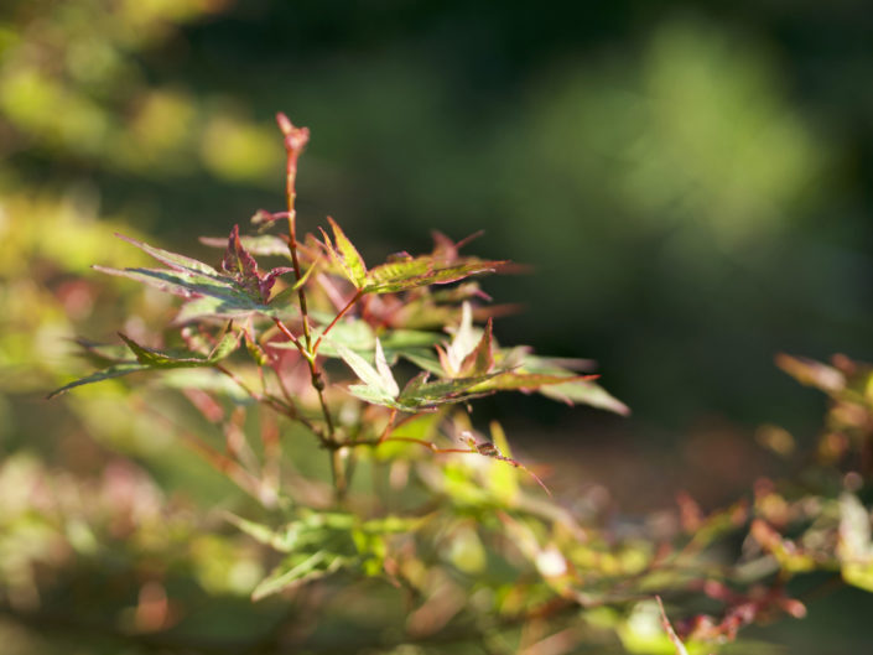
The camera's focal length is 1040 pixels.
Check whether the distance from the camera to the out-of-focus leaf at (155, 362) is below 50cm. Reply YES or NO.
YES
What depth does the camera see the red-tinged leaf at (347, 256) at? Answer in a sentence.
Relative to the camera, the red-tinged leaf at (347, 256) sits at a depth of 26.8cm.
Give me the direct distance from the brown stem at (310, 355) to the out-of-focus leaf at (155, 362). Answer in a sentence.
In the real scene, the brown stem at (310, 355) and the out-of-focus leaf at (155, 362) are separated by 4.2cm, point to point.
